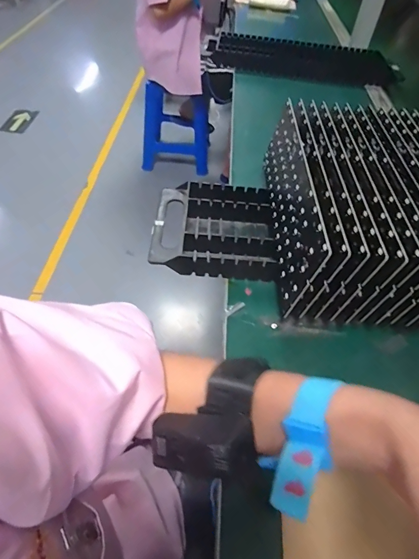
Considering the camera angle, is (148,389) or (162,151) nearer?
(148,389)

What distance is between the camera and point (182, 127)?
5.905ft

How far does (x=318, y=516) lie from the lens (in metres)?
0.26

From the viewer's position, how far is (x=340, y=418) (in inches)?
7.66

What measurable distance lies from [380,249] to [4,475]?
0.934ft

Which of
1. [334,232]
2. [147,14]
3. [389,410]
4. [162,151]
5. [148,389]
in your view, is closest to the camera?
[389,410]

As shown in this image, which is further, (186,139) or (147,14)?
(186,139)

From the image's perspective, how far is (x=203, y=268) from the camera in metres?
0.39

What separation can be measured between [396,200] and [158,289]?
42.41 inches

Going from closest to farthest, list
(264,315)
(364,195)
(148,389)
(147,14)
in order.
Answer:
(148,389)
(364,195)
(264,315)
(147,14)

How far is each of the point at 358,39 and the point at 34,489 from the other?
113.1cm

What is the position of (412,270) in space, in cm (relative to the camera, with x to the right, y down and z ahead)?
(16.8, -0.7, 29.3)

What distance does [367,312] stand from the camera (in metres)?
0.34

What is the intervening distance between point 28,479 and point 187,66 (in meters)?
1.66

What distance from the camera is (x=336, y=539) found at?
0.26 m

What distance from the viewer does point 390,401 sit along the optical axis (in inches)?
7.29

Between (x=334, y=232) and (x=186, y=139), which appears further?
(x=186, y=139)

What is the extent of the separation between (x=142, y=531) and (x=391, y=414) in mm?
325

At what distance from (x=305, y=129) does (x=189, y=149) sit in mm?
1467

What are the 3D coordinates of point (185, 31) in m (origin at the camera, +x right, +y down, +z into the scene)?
(-0.092, -0.975, 1.392)

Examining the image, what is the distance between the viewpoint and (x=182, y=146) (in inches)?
70.53

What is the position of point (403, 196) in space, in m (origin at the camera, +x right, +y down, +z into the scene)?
(0.187, -0.081, 0.343)

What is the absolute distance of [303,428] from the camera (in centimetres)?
19.8
